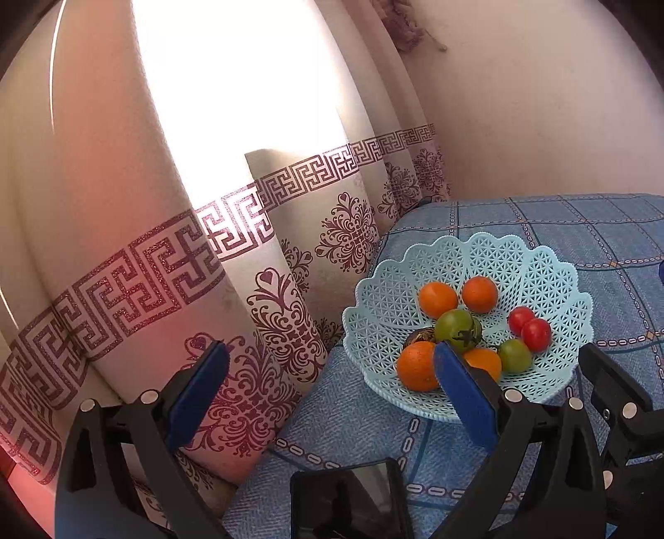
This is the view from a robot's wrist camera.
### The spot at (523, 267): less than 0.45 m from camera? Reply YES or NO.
YES

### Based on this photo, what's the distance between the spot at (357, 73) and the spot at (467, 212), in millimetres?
Around 382 mm, point to point.

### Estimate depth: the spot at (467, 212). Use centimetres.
It's 43 cm away.

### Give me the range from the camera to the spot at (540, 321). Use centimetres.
Roughly 15 cm from the viewpoint.

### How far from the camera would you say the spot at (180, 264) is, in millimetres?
About 128 mm.

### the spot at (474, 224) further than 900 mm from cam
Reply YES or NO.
NO

